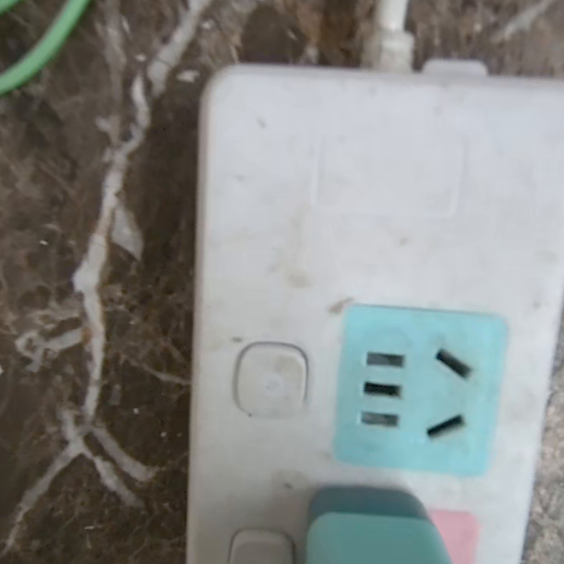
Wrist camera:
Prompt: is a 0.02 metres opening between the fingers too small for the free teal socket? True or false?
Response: True

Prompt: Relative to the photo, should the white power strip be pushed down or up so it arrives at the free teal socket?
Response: down

